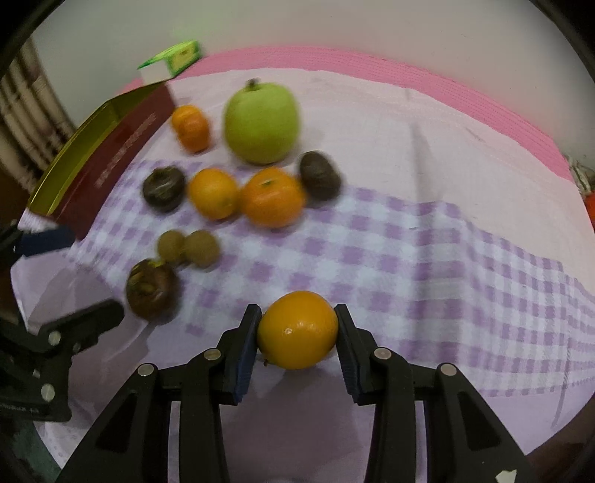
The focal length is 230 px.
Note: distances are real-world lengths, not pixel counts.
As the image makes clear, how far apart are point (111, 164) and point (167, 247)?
156 mm

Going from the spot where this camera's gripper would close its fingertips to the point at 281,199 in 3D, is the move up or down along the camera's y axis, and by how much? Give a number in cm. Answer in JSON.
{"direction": "up", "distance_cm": 6.7}

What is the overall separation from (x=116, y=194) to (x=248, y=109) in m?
0.167

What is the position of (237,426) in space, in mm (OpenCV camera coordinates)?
(-34, 101, 101)

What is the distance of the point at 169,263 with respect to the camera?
0.438 feet

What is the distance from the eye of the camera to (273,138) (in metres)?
0.150

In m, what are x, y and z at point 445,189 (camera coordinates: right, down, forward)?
(0.119, -0.050, 0.149)

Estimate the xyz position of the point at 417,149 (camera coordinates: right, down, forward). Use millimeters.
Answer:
(114, -96, 177)

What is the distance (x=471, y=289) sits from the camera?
0.113m

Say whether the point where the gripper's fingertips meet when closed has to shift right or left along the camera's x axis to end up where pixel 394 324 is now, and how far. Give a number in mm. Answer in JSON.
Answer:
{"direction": "right", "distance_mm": 58}

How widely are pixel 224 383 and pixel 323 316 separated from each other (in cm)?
4.9

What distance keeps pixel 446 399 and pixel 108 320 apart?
15.1cm

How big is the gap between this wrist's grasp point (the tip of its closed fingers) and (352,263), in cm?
4.7

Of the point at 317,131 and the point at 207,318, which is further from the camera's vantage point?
the point at 317,131

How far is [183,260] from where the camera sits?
0.140 metres

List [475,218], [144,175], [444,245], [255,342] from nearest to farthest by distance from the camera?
1. [255,342]
2. [444,245]
3. [475,218]
4. [144,175]

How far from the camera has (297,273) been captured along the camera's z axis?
13.9 cm

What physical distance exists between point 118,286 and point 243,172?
0.139m

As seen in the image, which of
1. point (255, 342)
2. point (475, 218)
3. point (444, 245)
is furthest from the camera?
point (475, 218)

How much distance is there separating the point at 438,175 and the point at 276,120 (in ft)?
0.448

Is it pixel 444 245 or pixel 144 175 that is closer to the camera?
pixel 444 245

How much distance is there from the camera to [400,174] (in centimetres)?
17.0

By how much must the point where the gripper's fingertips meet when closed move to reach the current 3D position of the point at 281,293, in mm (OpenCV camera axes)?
(-9, -12, 5)

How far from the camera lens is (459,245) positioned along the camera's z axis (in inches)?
4.91

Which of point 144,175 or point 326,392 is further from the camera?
point 144,175

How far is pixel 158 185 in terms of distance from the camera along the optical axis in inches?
5.87

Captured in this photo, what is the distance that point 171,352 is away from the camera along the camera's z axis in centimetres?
12.0
